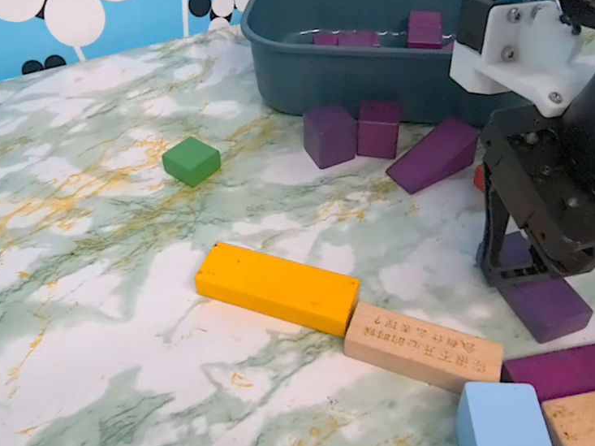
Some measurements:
Prompt: If the arms must not cross, with one working from the image's left and the other from its right, which object goes to the left arm, the yellow bar or the light-blue cube near (502, 428)? Answer in JSON.
Response: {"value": "the yellow bar"}

Prompt: If the light-blue cube near (502, 428) and the yellow bar traded places, would the light-blue cube near (502, 428) end up to the right or left of the yellow bar? Answer in JSON.
Response: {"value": "left"}

